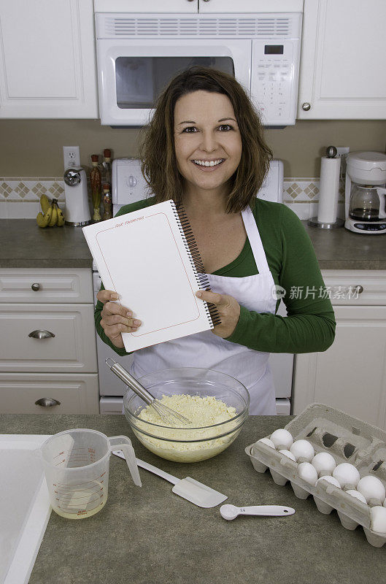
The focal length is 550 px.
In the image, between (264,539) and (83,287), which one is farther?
(83,287)

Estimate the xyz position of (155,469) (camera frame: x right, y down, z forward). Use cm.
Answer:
(-6, 30, 94)

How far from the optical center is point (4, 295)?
2.21 m

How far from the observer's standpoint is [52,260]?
2.13 m

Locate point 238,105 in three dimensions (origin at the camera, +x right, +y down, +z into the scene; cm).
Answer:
(10, -43, 126)

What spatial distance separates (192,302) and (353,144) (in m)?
1.88

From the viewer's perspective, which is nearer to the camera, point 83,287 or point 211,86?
point 211,86

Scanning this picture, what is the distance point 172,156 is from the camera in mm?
1324

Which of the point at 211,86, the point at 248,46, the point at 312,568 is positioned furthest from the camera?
the point at 248,46

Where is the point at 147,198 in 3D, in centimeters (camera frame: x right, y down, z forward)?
(-12, -25, 148)

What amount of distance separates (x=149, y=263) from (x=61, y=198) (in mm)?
1765

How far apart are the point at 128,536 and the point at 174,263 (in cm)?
50

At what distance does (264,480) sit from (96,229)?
1.78ft

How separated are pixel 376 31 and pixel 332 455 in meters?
1.87

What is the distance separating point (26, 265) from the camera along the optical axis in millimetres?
2146

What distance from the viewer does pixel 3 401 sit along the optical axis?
2355 mm

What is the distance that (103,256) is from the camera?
1067 mm

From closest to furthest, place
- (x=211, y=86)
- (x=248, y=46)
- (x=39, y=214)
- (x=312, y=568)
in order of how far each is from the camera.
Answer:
(x=312, y=568), (x=211, y=86), (x=248, y=46), (x=39, y=214)

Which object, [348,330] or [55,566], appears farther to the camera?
[348,330]

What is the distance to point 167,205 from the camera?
106 cm

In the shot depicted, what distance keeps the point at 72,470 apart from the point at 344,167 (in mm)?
2207

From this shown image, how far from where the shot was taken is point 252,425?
108cm

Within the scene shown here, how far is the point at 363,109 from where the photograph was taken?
2.28 metres
